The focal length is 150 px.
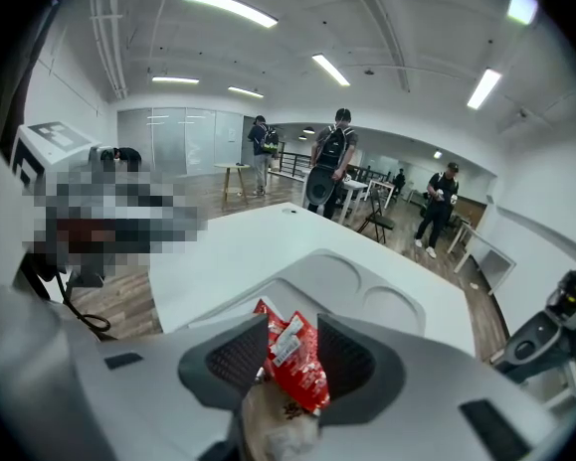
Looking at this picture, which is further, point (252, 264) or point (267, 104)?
point (267, 104)

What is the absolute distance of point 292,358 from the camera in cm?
8.8

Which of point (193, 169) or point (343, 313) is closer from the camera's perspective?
point (343, 313)

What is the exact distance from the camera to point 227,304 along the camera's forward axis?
0.134 meters

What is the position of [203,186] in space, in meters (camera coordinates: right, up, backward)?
(-2.164, 1.150, -3.501)

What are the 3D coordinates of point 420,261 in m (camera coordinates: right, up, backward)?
(2.044, -0.462, -1.816)

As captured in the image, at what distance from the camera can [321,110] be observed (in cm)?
378.1

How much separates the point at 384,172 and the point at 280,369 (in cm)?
583.6

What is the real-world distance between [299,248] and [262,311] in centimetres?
27.5

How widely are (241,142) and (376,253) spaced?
239.26 inches

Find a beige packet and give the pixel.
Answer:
[274,430]

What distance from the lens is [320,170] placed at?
5.278ft

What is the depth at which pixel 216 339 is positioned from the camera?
2.40 inches

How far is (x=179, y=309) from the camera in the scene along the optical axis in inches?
7.44

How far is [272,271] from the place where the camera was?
304 millimetres

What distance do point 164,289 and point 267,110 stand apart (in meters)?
6.744

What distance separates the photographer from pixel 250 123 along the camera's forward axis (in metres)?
4.943

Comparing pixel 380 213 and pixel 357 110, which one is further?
pixel 357 110

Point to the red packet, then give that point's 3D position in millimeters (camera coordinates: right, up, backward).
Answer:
(292, 357), at (3, -92, -88)
